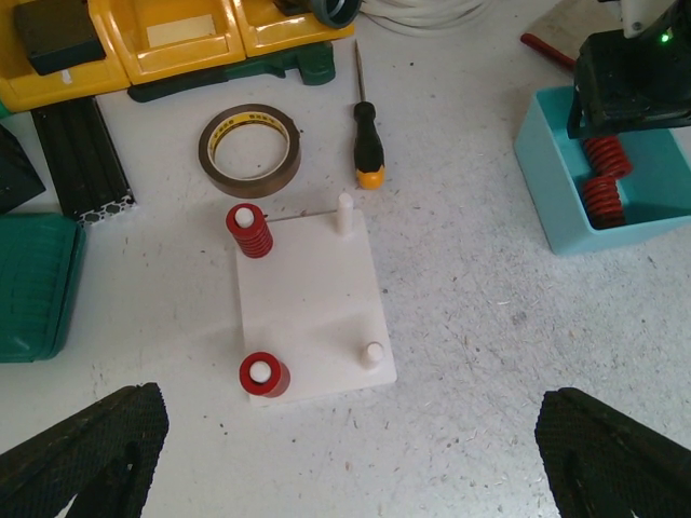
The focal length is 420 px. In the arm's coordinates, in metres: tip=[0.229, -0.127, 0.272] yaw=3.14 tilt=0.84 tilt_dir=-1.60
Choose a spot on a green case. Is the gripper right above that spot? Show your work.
Green case: pixel (32, 281)
Spot straight below the gripper: (350, 429)
Offset right in the picture ≈ -0.255 m
Offset up in the picture ≈ 0.110 m
Picture right, in the arm's axes = (cos(yaw), sin(yaw)) = (cos(3.14), sin(3.14)) = (-1.000, 0.002)
Picture up, in the arm's axes = (-sin(yaw), cos(yaw)) = (-0.002, -1.000)
Move = offset right · picture right + offset up · picture up = -0.255 · (-1.000, 0.002) + 0.110 · (-0.002, -1.000) = (0.255, -0.111) m
Goal = tip + move = (0.229, -0.127) + (0.255, -0.111) = (0.484, -0.238) m
Distance to move = √(0.255² + (-0.111)²) = 0.278 m
Lined up (within 0.02 m)? 0.278 ≥ 0.02, so no
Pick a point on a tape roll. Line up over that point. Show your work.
Tape roll: pixel (251, 183)
Spot straight below the gripper: (350, 429)
Offset right in the picture ≈ -0.093 m
Offset up in the picture ≈ 0.216 m
Picture right, in the arm's axes = (cos(yaw), sin(yaw)) = (cos(3.14), sin(3.14)) = (-1.000, 0.002)
Picture up, in the arm's axes = (-sin(yaw), cos(yaw)) = (-0.002, -1.000)
Move = offset right · picture right + offset up · picture up = -0.093 · (-1.000, 0.002) + 0.216 · (-0.002, -1.000) = (0.093, -0.216) m
Goal = tip + move = (0.229, -0.127) + (0.093, -0.216) = (0.322, -0.343) m
Distance to move = √(0.093² + (-0.216)²) = 0.235 m
Lined up to begin with (within 0.02 m)? 0.235 ≥ 0.02, so no
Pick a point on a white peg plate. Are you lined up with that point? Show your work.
White peg plate: pixel (314, 292)
Spot straight below the gripper: (350, 429)
Offset right in the picture ≈ -0.031 m
Offset up in the picture ≈ 0.111 m
Picture right, in the arm's axes = (cos(yaw), sin(yaw)) = (cos(3.14), sin(3.14)) = (-1.000, 0.002)
Picture up, in the arm's axes = (-sin(yaw), cos(yaw)) = (-0.002, -1.000)
Move = offset right · picture right + offset up · picture up = -0.031 · (-1.000, 0.002) + 0.111 · (-0.002, -1.000) = (0.031, -0.111) m
Goal = tip + move = (0.229, -0.127) + (0.031, -0.111) = (0.260, -0.238) m
Distance to move = √(0.031² + (-0.111)²) = 0.115 m
Lined up (within 0.02 m)? 0.115 ≥ 0.02, so no
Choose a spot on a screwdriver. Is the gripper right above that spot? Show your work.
Screwdriver: pixel (366, 134)
Spot straight below the gripper: (350, 429)
Offset right in the picture ≈ 0.016 m
Offset up in the picture ≈ 0.268 m
Picture right, in the arm's axes = (cos(yaw), sin(yaw)) = (cos(3.14), sin(3.14)) = (-1.000, 0.002)
Picture up, in the arm's axes = (-sin(yaw), cos(yaw)) = (-0.002, -1.000)
Move = offset right · picture right + offset up · picture up = 0.016 · (-1.000, 0.002) + 0.268 · (-0.002, -1.000) = (-0.017, -0.268) m
Goal = tip + move = (0.229, -0.127) + (-0.017, -0.268) = (0.212, -0.395) m
Distance to move = √((-0.017)² + (-0.268)²) = 0.269 m
Lined up (within 0.02 m)? 0.269 ≥ 0.02, so no
